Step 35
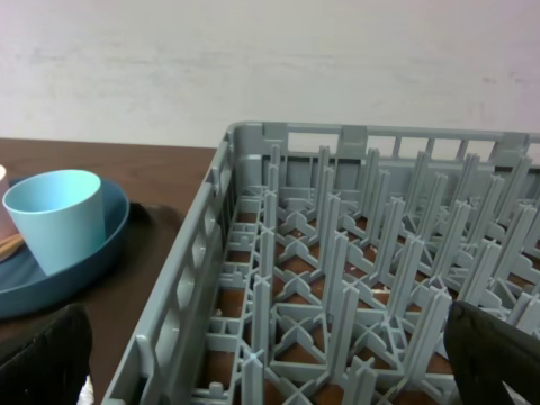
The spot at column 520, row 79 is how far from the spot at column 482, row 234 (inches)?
11.0 inches
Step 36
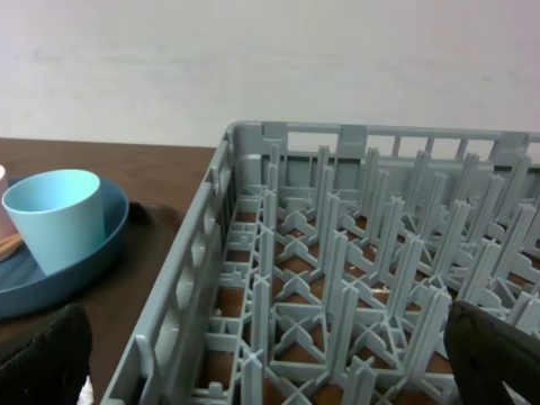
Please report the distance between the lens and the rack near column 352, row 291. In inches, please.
8.8 inches
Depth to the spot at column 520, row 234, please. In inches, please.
13.0 inches
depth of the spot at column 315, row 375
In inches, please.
9.8 inches
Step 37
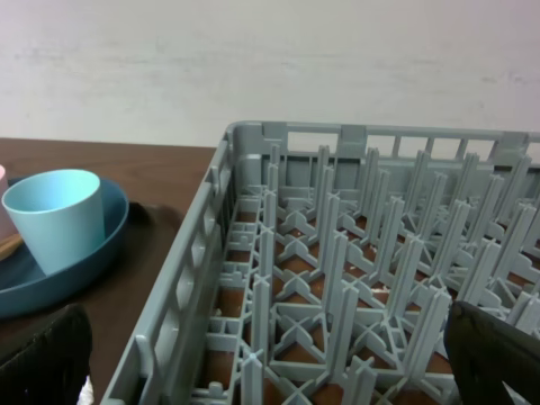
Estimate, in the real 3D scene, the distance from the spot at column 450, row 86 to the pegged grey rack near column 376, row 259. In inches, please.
13.2 inches
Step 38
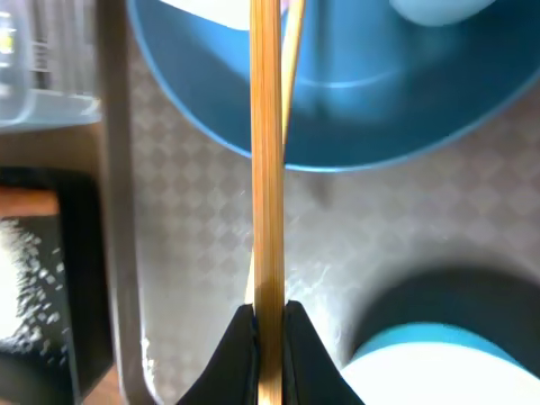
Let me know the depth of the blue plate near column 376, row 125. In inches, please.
7.1 inches
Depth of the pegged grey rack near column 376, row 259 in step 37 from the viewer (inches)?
13.6 inches
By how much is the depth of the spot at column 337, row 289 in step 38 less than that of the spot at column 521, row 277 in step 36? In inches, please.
5.3 inches
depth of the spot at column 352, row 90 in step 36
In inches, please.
21.7 inches
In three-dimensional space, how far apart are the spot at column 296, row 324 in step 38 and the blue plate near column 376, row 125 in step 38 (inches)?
5.1 inches
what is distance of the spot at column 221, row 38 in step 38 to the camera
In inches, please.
8.3 inches
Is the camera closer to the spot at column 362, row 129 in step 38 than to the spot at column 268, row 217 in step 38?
No
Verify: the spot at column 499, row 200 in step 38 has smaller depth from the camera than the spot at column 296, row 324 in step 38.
No
